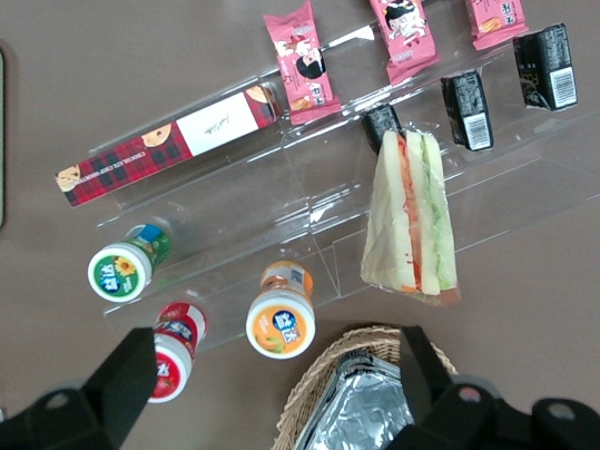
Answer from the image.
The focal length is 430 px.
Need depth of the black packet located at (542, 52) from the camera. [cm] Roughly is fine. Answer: 38 centimeters
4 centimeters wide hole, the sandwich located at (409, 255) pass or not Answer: no
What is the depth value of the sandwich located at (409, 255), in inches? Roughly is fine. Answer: 12 inches
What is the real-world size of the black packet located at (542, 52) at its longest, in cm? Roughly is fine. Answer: 7 centimeters
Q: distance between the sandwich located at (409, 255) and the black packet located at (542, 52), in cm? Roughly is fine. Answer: 22 centimeters
